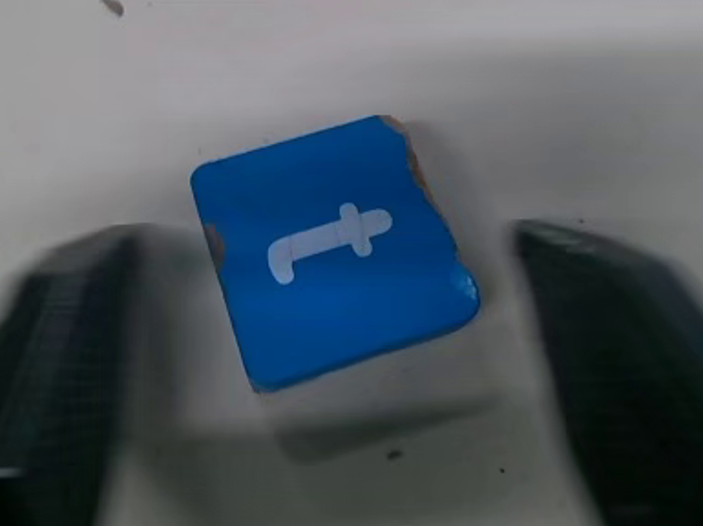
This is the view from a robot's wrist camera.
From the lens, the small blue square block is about 4 in away.
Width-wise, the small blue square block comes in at 1 in.
